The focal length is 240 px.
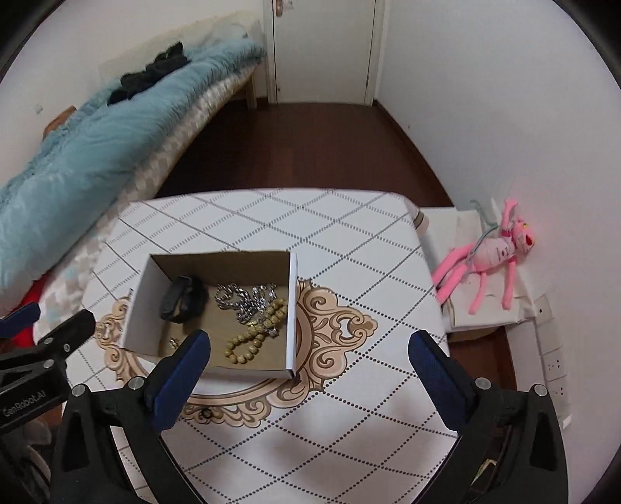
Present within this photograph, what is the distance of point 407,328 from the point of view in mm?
271

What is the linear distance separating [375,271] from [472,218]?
624 mm

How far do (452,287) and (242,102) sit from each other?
83.61 inches

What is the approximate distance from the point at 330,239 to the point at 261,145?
1238 millimetres

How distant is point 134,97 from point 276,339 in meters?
1.277

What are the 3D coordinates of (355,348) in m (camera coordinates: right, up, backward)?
(0.054, -0.097, -0.258)

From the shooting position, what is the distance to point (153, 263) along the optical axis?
24.9cm

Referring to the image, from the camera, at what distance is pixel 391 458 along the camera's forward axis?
18.4 cm

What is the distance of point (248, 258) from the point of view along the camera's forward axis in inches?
9.92

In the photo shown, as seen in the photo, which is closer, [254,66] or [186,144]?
[186,144]

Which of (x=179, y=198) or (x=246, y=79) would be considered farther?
(x=246, y=79)

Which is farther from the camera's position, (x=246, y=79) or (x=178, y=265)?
(x=246, y=79)

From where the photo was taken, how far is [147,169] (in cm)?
47.9

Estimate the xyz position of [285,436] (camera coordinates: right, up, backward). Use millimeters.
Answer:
(-24, -181, -203)

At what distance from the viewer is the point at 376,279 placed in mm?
309

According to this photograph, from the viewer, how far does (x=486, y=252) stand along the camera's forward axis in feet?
1.884

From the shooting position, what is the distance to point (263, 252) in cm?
24.4

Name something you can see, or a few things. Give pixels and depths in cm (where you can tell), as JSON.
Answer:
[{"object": "pink plush toy", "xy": [493, 252], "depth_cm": 55.5}, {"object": "blue duvet", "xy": [78, 163]}, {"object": "yellow bead bracelet", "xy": [256, 333]}, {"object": "silver chain", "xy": [248, 297]}, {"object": "black wristband", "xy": [183, 299], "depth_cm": 24.5}, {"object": "open cardboard box", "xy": [292, 310], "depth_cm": 20.8}]
